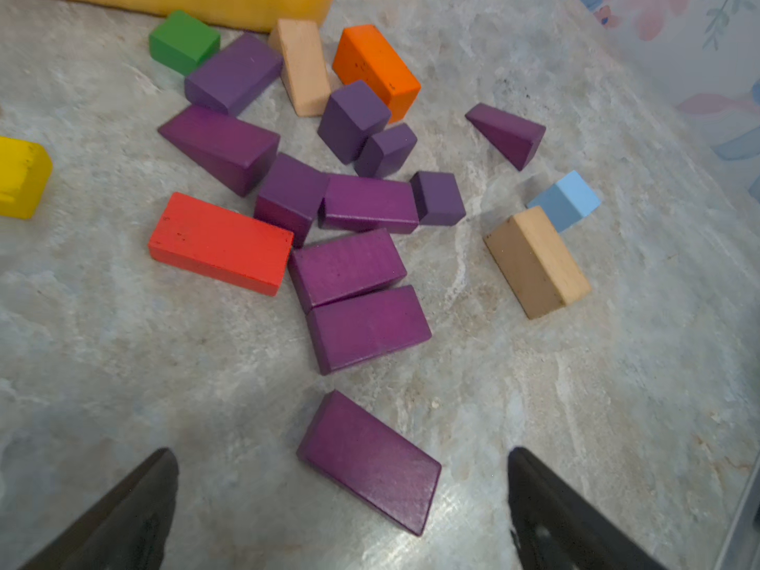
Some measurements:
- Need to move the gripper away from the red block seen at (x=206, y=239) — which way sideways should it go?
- Right
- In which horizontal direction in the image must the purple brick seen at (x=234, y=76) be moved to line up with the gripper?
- Right
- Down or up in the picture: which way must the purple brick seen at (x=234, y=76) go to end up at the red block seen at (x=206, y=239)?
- Down
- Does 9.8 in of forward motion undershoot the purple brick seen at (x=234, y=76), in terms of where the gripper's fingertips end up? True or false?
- False
